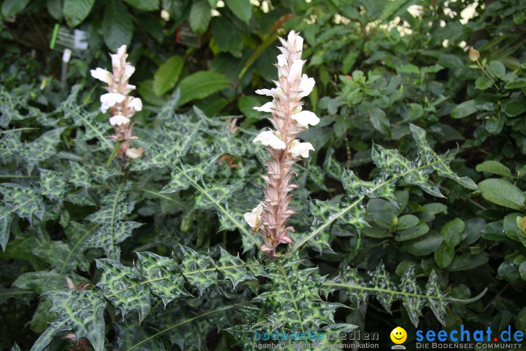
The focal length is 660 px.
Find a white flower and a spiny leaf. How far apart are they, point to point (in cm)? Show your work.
White flower: at (270, 140), depth ≈ 86.8 cm
Spiny leaf: at (396, 291), depth ≈ 96.2 cm
Offset across the image ≈ 28.5 cm
Depth offset = 96.2 - 86.8 = 9.4 cm
Total distance = sqrt(offset across the image^2 + depth offset^2) = sqrt(28.5^2 + 9.4^2) = 30.0 cm
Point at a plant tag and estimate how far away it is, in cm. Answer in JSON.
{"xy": [72, 40], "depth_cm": 183.5}
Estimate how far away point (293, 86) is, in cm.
87.0
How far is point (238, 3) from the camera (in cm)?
156.4
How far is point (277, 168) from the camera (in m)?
0.911
